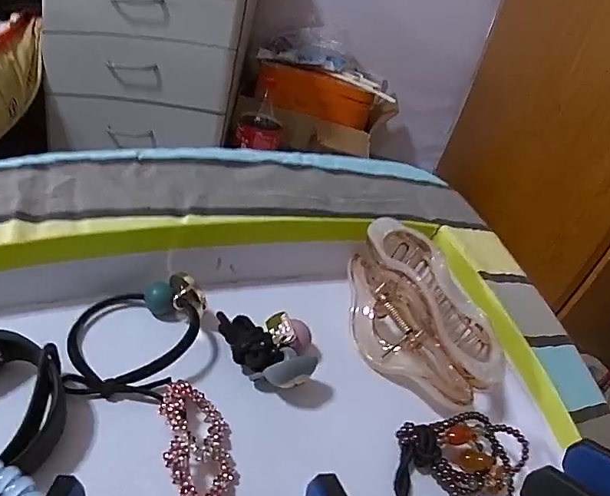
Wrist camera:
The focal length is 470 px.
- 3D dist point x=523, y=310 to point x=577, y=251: 50.3 cm.
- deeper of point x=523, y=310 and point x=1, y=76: Point x=1, y=76.
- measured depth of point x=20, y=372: 14.5 cm.
